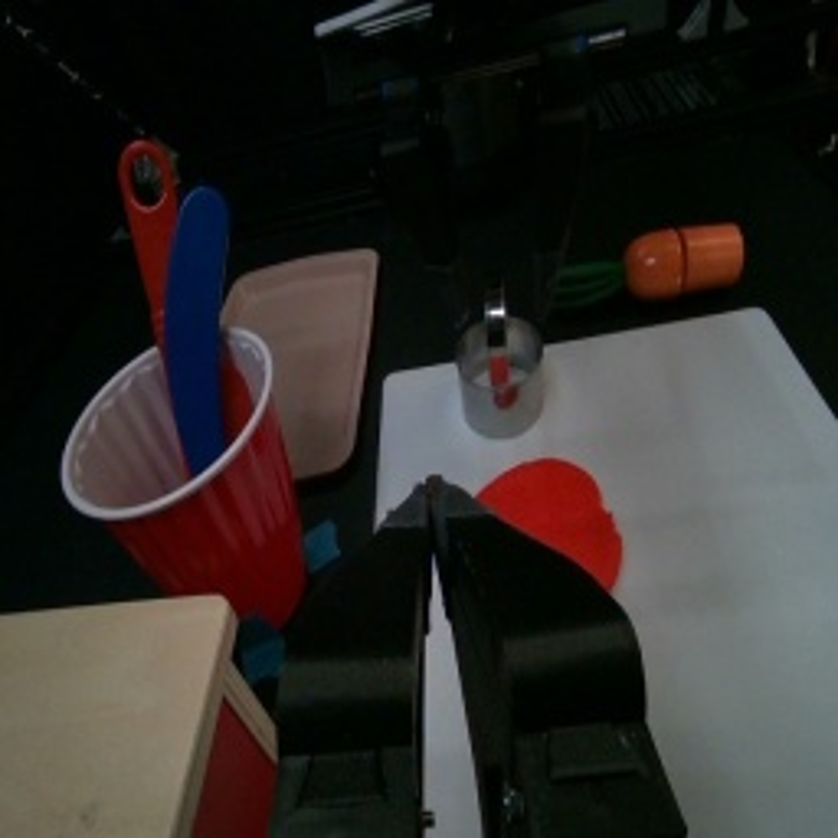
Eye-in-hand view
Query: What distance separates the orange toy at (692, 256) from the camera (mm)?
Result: 361 mm
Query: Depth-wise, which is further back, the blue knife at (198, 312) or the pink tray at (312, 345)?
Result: the pink tray
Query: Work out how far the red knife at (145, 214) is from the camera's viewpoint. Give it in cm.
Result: 25.6 cm
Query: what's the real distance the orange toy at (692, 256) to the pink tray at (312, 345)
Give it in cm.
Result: 30.1 cm
